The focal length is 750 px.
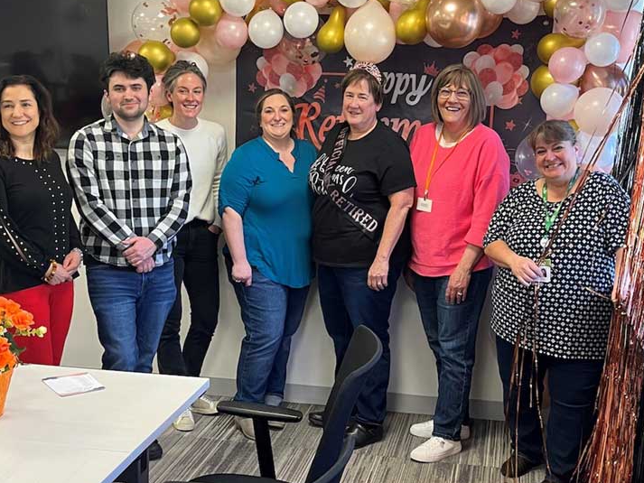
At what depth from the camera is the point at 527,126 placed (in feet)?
10.1

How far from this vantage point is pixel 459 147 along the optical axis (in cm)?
286

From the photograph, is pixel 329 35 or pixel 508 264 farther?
pixel 329 35

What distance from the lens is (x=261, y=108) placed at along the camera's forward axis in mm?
2989

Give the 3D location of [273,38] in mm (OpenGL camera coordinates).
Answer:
(-200, 836, -3077)

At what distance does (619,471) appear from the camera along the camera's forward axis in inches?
86.0

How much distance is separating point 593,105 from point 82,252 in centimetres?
192

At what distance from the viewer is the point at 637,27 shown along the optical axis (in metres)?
2.74

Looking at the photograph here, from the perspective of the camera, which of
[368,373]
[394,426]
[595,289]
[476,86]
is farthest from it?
[394,426]

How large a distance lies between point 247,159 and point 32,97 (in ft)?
2.70

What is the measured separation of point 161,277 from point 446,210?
112 cm

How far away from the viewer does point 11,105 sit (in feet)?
8.24

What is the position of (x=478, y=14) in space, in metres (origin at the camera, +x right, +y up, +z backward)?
(0.59, 0.85, -2.79)

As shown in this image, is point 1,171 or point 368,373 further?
point 1,171

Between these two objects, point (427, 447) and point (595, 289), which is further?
point (427, 447)

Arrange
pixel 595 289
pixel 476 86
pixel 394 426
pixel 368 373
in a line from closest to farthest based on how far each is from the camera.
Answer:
pixel 368 373, pixel 595 289, pixel 476 86, pixel 394 426

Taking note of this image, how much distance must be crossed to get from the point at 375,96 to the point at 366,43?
22 cm

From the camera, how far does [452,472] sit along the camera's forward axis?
289 centimetres

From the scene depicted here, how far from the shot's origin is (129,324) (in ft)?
8.98

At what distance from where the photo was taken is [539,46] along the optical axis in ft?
9.58

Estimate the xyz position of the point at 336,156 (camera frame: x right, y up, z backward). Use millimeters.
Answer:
(58, 336, -2955)

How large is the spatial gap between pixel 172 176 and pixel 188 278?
2.32 feet

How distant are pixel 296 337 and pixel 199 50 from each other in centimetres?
139
